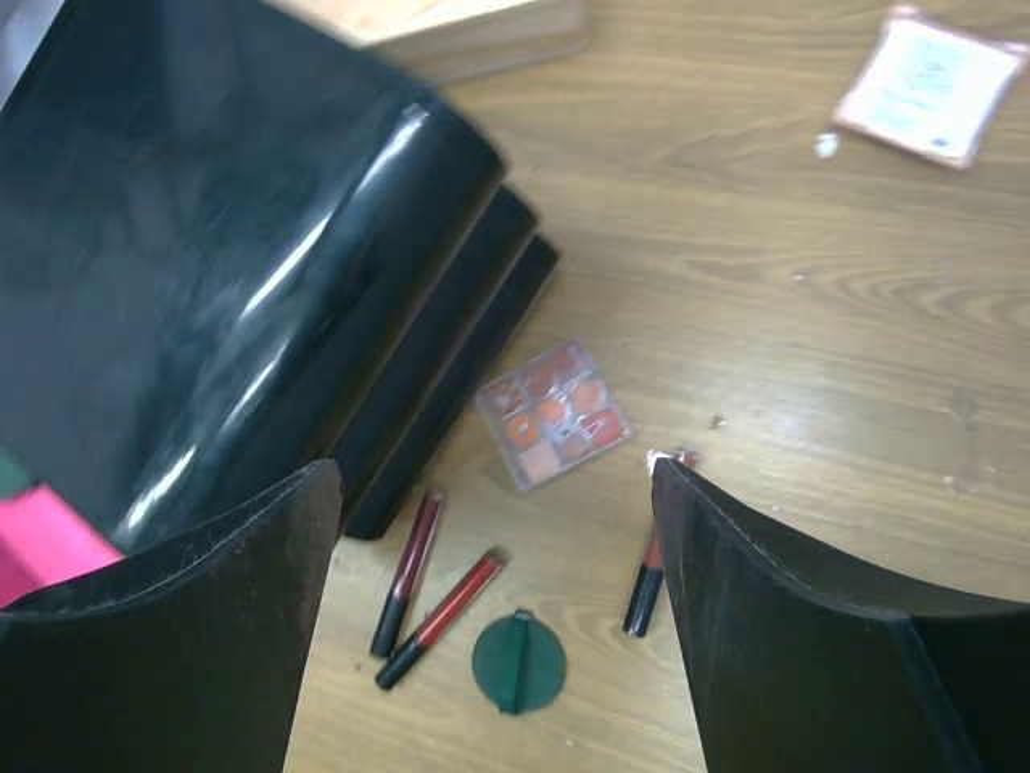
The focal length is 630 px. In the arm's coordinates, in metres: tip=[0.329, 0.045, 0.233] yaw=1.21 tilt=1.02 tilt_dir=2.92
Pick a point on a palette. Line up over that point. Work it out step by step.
Palette: pixel (552, 414)
Where the gripper would land: (597, 471)
Offset right in the image: about -0.024 m
Offset up in the image: about 0.034 m
Image right, in the arm's axes = (cos(yaw), sin(yaw)) = (cos(1.21), sin(1.21)) = (0.353, 0.936)
Image up, in the arm's axes = (-sin(yaw), cos(yaw)) = (-0.936, 0.353)
Move = offset right * image right + offset up * image up = -0.024 * (0.353, 0.936) + 0.034 * (-0.936, 0.353) = (-0.040, -0.010) m
New position = tip + move = (0.329, 0.045) + (-0.040, -0.010) = (0.289, 0.035) m
Distance to move = sqrt((-0.040)^2 + (-0.010)^2) = 0.041 m
Lined up before moving (within 0.02 m)? 0.041 >= 0.02, so no
